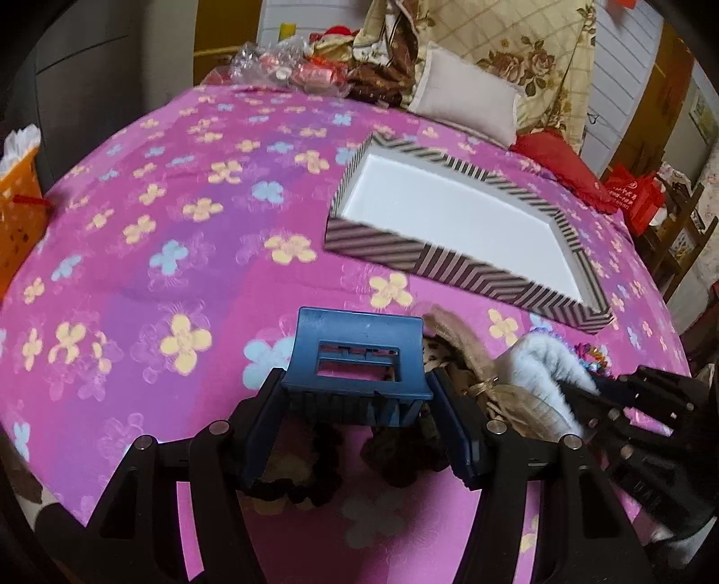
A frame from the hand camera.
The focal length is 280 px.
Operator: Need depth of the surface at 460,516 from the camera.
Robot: 12.4 cm or so.
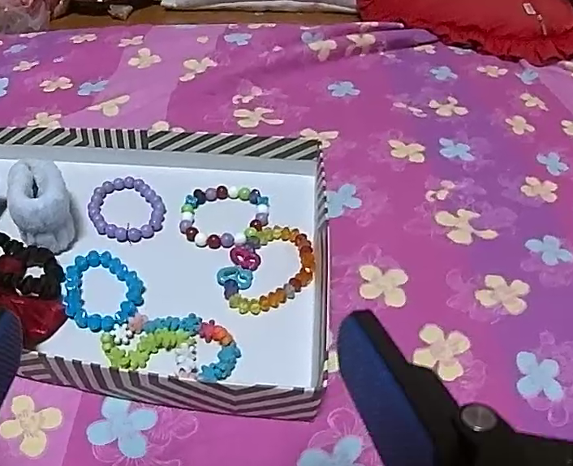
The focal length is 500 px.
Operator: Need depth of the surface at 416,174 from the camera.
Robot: 43.4 cm or so.
